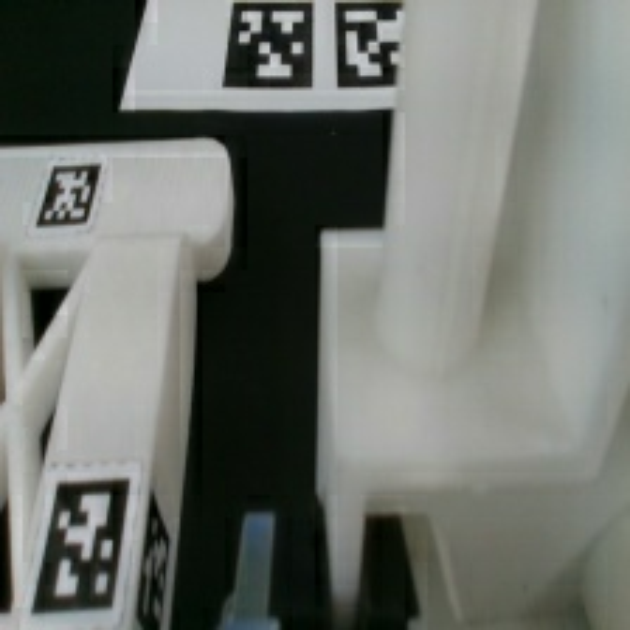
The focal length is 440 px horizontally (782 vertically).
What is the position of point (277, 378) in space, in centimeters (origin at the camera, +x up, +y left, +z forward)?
(-1.5, 1.6, 16.9)

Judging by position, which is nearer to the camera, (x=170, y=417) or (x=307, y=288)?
(x=170, y=417)

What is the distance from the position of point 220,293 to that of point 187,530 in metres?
0.06

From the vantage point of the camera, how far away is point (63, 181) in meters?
0.18

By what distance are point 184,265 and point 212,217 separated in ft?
0.06

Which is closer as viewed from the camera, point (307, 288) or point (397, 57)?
point (307, 288)

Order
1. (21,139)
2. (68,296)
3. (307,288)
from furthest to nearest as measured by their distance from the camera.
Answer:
1. (21,139)
2. (307,288)
3. (68,296)

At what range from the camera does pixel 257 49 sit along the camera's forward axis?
251mm

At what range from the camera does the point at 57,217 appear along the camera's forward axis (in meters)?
0.17

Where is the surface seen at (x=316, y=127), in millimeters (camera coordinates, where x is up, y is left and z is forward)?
(52, 2, 225)

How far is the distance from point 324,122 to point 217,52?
69 millimetres

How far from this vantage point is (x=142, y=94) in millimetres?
236

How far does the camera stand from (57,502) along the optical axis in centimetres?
11.9

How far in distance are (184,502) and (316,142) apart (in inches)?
4.64

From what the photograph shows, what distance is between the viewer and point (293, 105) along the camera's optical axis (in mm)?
232

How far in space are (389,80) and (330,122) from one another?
1.48 inches

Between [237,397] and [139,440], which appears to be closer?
[139,440]

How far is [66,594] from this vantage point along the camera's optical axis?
0.11m

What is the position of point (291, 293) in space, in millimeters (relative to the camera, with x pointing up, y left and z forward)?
(4, 12, 185)

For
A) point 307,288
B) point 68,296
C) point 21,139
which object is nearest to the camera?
point 68,296

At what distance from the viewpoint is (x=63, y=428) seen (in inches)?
5.02

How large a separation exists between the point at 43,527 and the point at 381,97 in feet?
0.60

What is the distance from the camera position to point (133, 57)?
9.77 inches
